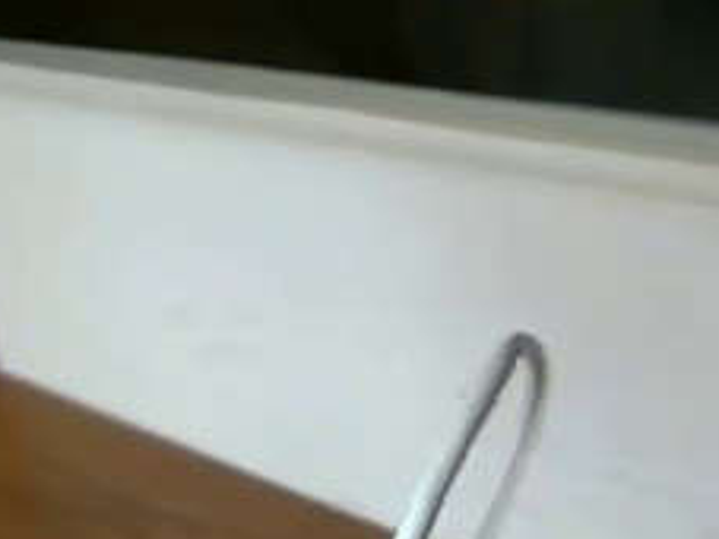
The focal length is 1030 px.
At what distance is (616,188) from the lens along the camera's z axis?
1.931 feet

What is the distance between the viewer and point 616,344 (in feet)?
2.089

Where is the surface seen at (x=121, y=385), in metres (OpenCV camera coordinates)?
(-0.238, 0.117, 1.024)

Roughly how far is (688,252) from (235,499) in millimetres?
511

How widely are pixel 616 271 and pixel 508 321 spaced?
94mm

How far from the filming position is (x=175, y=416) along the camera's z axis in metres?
0.992

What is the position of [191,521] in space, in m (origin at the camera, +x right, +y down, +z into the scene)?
(-0.152, 0.228, 0.913)

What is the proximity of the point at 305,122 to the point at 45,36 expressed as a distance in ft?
1.191

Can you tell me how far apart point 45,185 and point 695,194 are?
592 millimetres

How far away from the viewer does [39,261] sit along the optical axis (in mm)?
1003

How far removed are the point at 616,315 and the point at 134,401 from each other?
558 millimetres

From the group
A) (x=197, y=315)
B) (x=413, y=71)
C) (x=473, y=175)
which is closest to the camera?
(x=473, y=175)

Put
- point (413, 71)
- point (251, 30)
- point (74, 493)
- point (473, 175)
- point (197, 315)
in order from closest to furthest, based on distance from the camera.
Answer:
1. point (473, 175)
2. point (413, 71)
3. point (251, 30)
4. point (197, 315)
5. point (74, 493)

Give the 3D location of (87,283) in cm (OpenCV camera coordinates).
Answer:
(-25.7, 1.5, 97.1)

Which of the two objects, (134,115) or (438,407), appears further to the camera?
(134,115)

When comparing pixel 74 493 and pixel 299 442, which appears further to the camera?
pixel 74 493

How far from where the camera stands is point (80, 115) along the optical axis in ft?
2.798

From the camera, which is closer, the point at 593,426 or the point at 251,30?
the point at 593,426

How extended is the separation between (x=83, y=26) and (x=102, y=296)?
241 millimetres

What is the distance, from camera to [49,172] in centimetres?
91.9

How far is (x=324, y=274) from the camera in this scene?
2.516 feet

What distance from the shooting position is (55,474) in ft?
3.288

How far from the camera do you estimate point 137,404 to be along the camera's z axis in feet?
3.347
